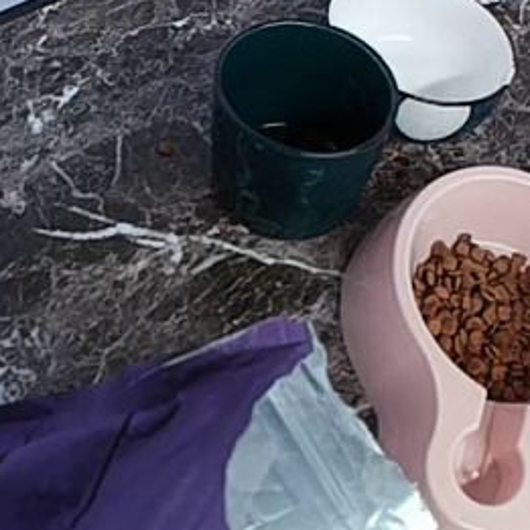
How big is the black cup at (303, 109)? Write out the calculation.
Real size ≈ 11.1 cm
Opposite edges: (291, 237), (312, 25)
Apparent size = √((312 - 291)² + (237 - 25)²) = 213 px
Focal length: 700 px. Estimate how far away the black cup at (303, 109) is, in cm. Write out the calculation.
Distance from the camera = focal length × real size / apparent size = 700 × 11.1 / 213 = 36.5 cm
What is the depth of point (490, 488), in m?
0.272
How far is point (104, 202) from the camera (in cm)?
38.3
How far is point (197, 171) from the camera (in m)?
0.392
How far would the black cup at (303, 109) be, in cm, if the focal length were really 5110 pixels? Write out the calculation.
Distance from the camera = focal length × real size / apparent size = 5110 × 11.1 / 213 = 266.3 cm
